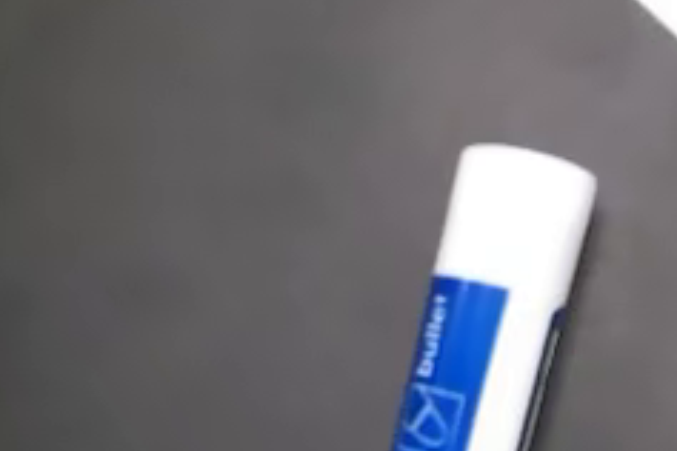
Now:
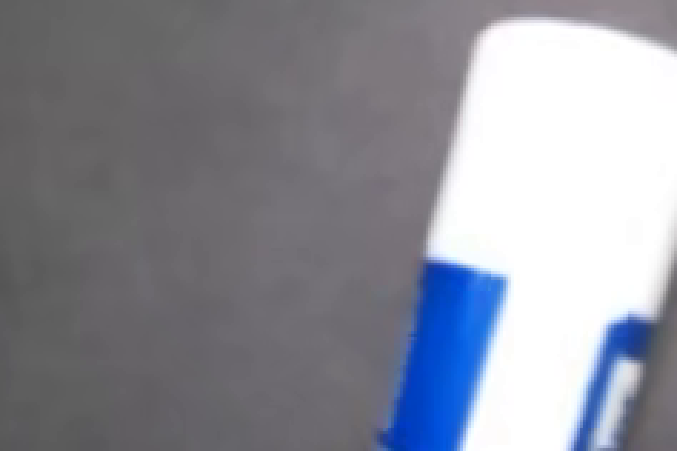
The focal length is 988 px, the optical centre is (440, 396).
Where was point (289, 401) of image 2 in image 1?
[350, 356]
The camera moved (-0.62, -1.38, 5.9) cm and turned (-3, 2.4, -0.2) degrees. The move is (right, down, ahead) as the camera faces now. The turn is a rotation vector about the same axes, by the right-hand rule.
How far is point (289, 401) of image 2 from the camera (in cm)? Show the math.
Same point in image 1: (350, 356)
Lens distortion: small
Corrected for the turn = (350, 356) rotated by (3, -2.4, 0.2) degrees = (308, 303)
Disparity in y = 303 - 401 = -98 px
Pixels from centre = 303 - 396 = -93 px
Depth = (focal length * move down - pixels from centre * move ahead) / disparity = (988 * (-1.38) - (-93) * 5.9) / (-98) = (-1363.44 - (-548.7)) / (-98) = -814.74 / (-98) = 8.3 cm
